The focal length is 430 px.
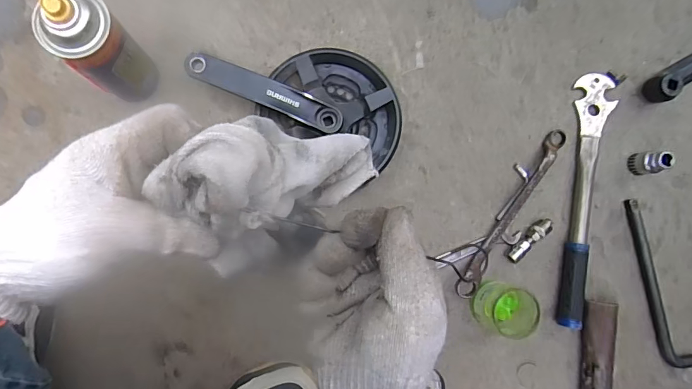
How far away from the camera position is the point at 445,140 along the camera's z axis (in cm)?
58.5

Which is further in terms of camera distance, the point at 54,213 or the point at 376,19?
the point at 376,19

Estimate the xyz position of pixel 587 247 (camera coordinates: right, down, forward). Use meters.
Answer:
(0.324, 0.071, 0.584)

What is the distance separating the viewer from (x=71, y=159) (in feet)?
0.747

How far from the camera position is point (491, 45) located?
601mm

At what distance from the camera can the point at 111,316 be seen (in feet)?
1.717

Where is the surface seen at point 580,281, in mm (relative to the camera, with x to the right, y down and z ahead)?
(311, 116, 577)

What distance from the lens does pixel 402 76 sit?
1.921 feet

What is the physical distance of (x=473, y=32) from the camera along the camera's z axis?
59.8 centimetres

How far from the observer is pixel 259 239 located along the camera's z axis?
0.271m

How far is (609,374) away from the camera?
572mm

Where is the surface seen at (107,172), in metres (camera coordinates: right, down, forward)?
(-0.133, -0.012, 0.233)

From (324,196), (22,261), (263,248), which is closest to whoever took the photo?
(22,261)

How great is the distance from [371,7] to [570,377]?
0.571m

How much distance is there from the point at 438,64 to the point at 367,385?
1.501 feet

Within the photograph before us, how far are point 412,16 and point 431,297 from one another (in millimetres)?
455

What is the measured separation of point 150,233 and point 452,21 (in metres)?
0.515

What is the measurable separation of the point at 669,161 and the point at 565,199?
0.138 meters

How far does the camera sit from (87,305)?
51.4 centimetres

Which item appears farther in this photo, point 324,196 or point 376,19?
point 376,19

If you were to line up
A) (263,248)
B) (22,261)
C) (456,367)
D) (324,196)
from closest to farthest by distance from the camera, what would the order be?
(22,261)
(263,248)
(324,196)
(456,367)

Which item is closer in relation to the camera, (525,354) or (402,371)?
(402,371)

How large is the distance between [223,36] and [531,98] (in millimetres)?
429
